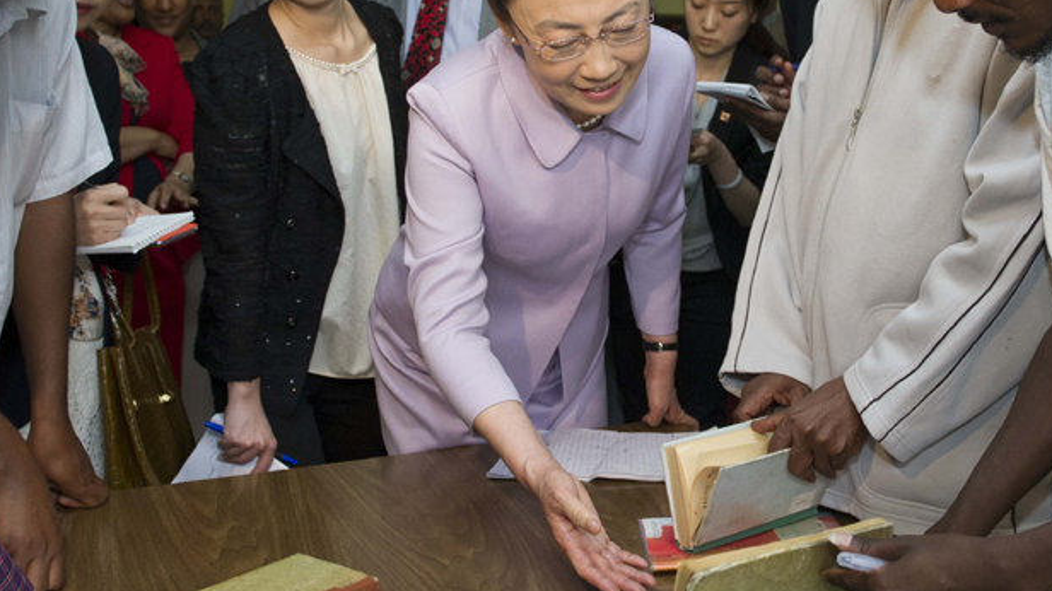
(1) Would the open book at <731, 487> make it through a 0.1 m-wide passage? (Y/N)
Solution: N.
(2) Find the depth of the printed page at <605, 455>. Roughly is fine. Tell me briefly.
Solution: Somewhere near 1.8 m.
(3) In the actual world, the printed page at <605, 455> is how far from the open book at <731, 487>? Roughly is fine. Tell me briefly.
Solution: Close to 0.3 m.
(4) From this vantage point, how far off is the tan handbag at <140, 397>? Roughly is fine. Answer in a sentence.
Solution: It's 2.0 m away.
